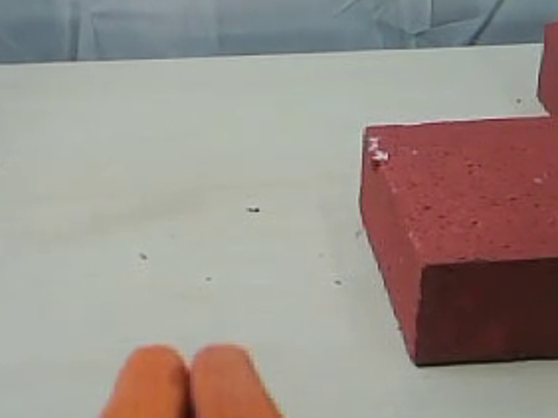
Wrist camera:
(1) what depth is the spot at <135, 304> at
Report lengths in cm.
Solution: around 45 cm
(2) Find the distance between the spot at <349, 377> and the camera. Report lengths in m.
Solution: around 0.41 m
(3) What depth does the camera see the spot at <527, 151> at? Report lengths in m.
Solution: around 0.47 m
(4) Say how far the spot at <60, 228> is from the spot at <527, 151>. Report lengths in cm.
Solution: around 23 cm
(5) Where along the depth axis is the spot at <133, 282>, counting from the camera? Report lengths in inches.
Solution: around 18 in
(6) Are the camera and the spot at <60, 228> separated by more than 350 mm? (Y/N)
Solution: Y
